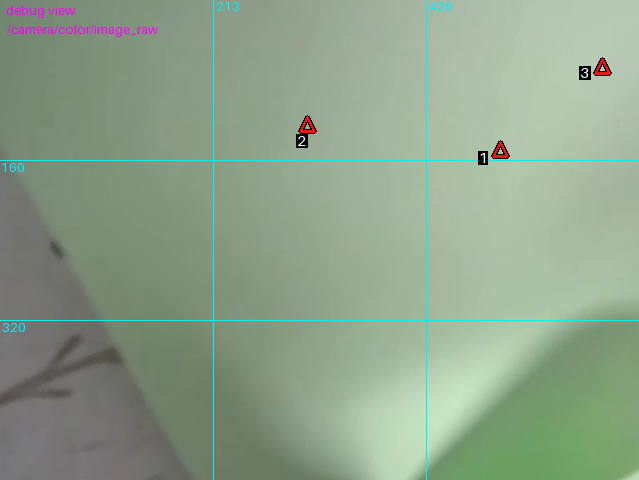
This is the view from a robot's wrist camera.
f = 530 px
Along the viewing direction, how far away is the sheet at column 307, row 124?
6.7cm, roughly.

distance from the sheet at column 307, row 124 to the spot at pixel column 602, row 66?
Somewhere around 5.4cm.

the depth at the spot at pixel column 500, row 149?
The depth is 8.2cm.

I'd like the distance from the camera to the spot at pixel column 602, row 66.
Maybe 8.6cm.

